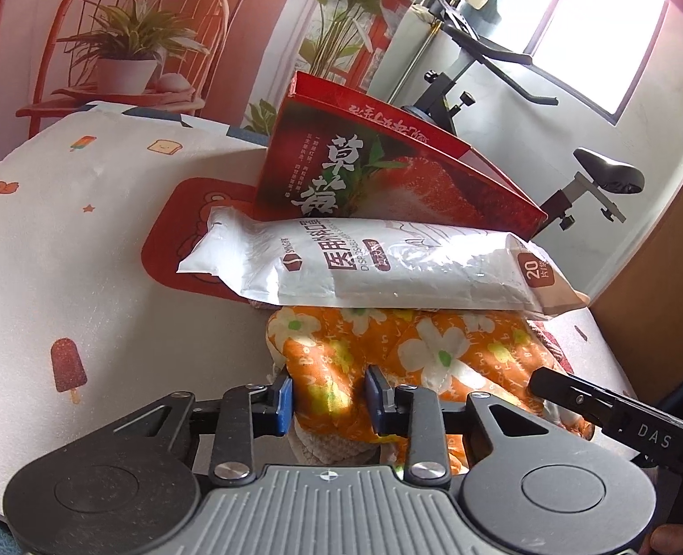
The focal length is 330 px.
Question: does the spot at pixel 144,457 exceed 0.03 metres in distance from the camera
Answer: yep

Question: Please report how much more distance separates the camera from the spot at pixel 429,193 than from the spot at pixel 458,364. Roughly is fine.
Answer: 0.12 metres

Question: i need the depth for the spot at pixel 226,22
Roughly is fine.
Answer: 0.56 metres

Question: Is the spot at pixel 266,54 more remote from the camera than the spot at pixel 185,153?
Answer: yep

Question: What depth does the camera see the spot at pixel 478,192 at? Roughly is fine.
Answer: 0.30 metres

